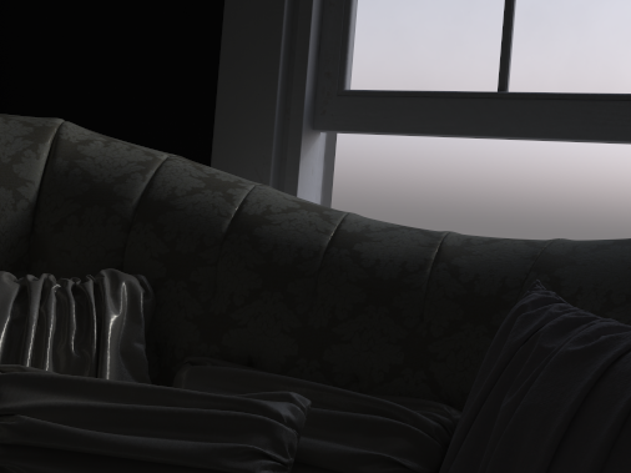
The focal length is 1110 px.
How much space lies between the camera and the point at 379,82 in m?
2.70

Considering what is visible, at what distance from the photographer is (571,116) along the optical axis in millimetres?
2457

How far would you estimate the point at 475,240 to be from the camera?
206cm

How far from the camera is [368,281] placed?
201cm

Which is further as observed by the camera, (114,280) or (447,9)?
(447,9)

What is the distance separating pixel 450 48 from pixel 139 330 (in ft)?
3.50

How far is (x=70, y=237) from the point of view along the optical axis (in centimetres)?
220

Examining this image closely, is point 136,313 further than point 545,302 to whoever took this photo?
Yes

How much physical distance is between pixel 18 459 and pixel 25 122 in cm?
91

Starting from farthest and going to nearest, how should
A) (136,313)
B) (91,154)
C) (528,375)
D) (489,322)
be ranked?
(91,154), (136,313), (489,322), (528,375)

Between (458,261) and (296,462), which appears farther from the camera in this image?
(458,261)

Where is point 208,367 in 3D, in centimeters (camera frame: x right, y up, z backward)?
(-19, -23, -197)

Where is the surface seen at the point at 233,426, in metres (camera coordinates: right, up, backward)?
(-0.12, -0.28, -1.67)

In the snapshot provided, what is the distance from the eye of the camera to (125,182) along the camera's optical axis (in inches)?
88.1

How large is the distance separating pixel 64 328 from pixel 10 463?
15.1 inches

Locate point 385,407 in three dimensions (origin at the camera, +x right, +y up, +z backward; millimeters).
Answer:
(112, -274, -1807)

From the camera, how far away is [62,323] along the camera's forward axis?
1.97 metres

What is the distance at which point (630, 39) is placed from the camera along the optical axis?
2.43 m

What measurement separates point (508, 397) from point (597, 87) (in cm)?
110

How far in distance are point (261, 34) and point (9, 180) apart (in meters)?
0.82

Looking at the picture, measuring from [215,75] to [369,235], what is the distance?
3.35 ft

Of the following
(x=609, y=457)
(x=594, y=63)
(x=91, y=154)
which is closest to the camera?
(x=609, y=457)

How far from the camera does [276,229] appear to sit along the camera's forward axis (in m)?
2.14
